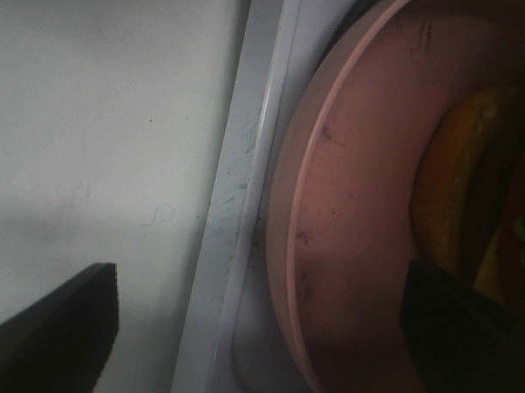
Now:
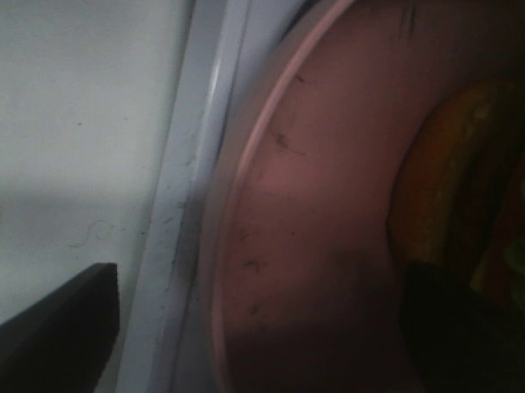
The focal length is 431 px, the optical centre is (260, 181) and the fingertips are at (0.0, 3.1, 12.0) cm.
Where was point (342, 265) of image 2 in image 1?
[375, 243]
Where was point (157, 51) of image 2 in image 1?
[212, 61]
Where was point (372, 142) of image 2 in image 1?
[401, 136]
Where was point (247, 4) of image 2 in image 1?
[296, 19]
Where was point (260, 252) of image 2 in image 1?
[308, 226]
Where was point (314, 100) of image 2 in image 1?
[353, 101]
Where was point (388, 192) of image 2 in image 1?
[414, 180]
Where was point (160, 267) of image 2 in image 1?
[224, 239]
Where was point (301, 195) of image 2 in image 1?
[342, 179]
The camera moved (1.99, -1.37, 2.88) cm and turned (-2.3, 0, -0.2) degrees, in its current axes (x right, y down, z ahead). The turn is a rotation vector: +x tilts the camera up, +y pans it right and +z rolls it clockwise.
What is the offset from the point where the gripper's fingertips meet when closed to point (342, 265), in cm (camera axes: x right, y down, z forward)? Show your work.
Same point in image 1: (375, 243)
Lens distortion: small
Corrected for the turn = (375, 243) rotated by (2.3, 0, 0.2) degrees = (374, 226)
Parallax in y = 226 − 265 = -39 px
Pixels from centre = 226 − 181 = 45 px
Depth = (focal length × move down − pixels from centre × move ahead) / parallax = (431 × (-1.37) − 45 × 2.88) / (-39) = (-590.47 − 129.6) / (-39) = -720.07 / (-39) = 18.5 cm
Right of the camera = (x − centre x) × depth / focal length = (342 − 260) × 18.5 / 431 = 3.5 cm
Down from the camera = (y − centre y) × depth / focal length = (265 − 181) × 18.5 / 431 = 3.6 cm
Offset = (right, down, depth) − fingertips = (3.5, 3.6, 18.5) − (0.0, 3.1, 12.0) = (3.5, 0.5, 6.5) cm
Between the fingers? no
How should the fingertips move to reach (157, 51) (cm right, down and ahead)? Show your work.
Same point in image 1: (212, 61)
Lens distortion: small
Corrected for the turn = (212, 61) rotated by (2.3, 0, 0.2) degrees = (212, 42)
Parallax in x = 212 − 157 = 55 px
Pixels from centre = 212 − 260 = -48 px
Depth = (focal length × move right − pixels from centre × move ahead) / parallax = (431 × 1.99 − (-48) × 2.88) / 55 = (857.69 − (-138.24)) / 55 = 995.93 / 55 = 18.1 cm
Right of the camera = (x − centre x) × depth / focal length = (157 − 260) × 18.1 / 431 = -4.3 cm
Down from the camera = (y − centre y) × depth / focal length = (51 − 181) × 18.1 / 431 = -5.5 cm
Offset = (right, down, depth) − fingertips = (-4.3, -5.5, 18.1) − (0.0, 3.1, 12.0) = (-4.3, -8.6, 6.1) cm
Between the fingers? no
